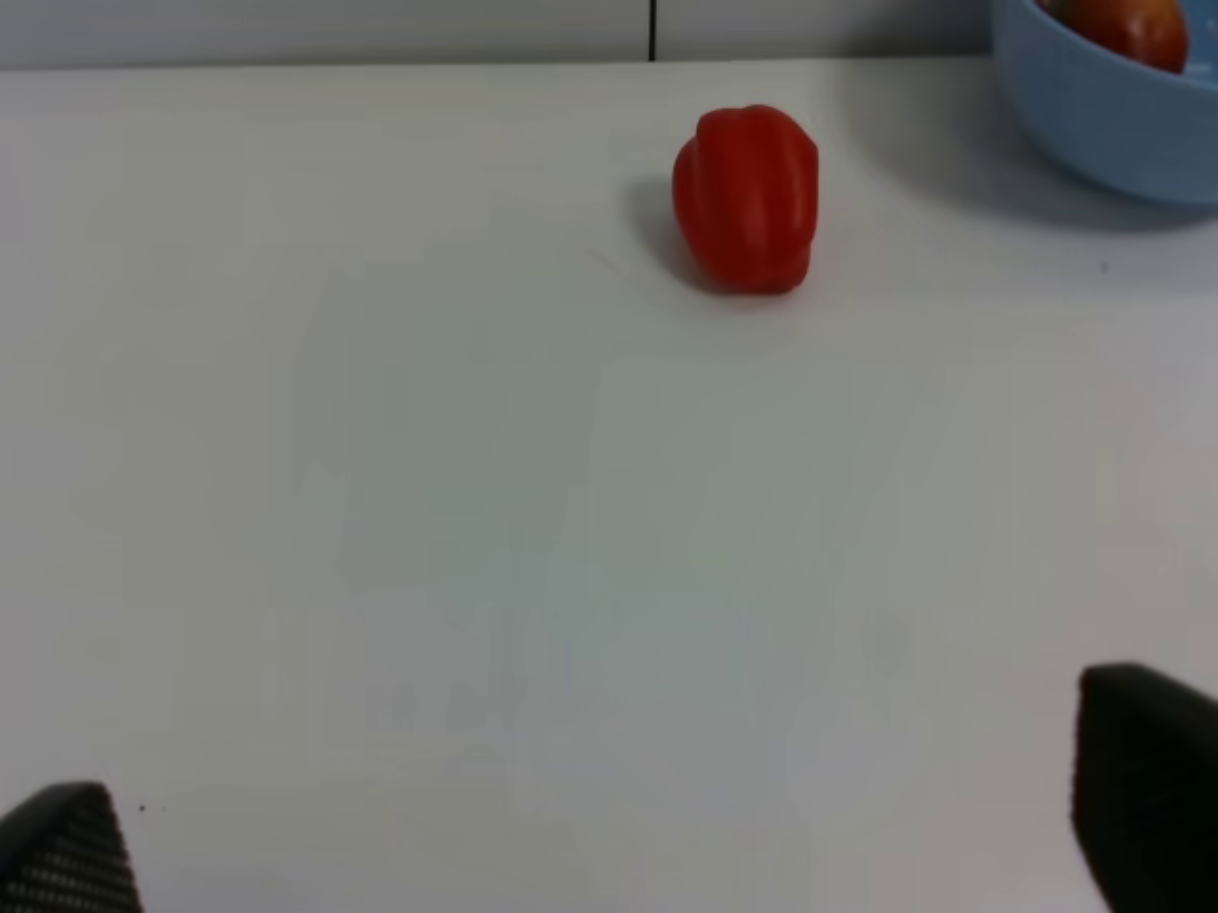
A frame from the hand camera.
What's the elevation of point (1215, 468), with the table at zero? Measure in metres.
Its height is 0.000 m.
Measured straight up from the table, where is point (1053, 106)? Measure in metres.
It's 0.062 m up.
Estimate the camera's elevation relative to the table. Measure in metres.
The camera is at 0.374 m.
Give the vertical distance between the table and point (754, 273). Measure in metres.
Its height is 0.022 m.
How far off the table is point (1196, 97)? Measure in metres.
Its height is 0.096 m.
